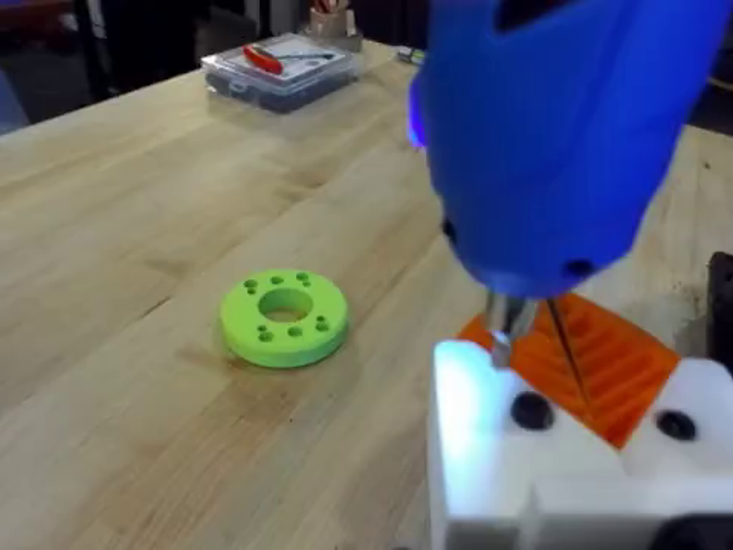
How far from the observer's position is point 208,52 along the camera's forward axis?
260.5cm

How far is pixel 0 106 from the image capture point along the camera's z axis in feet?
4.99

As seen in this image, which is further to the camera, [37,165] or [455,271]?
[37,165]

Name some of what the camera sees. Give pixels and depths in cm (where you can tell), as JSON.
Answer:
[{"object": "white holder", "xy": [492, 436]}, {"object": "lime-green disc", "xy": [286, 318], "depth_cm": 41.3}, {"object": "black screw", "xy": [530, 411]}]

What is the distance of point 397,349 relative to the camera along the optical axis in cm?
40.1

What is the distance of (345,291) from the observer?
17.68 inches

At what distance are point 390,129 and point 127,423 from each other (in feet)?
1.63

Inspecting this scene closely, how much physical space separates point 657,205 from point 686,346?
241mm

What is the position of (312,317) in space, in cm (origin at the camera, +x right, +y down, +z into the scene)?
(-3.7, 2.9, 39.0)

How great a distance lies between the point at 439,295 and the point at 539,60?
1.260 feet

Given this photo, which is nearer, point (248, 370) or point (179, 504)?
point (179, 504)

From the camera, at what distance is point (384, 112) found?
29.69 inches

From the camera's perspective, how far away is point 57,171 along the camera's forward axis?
1.827 feet

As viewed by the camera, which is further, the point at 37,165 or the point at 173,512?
the point at 37,165

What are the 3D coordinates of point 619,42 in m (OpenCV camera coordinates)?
(0.032, -0.030, 0.069)

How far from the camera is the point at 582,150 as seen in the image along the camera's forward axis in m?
0.08

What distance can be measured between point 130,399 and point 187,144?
1.174ft

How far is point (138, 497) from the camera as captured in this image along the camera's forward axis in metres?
0.30
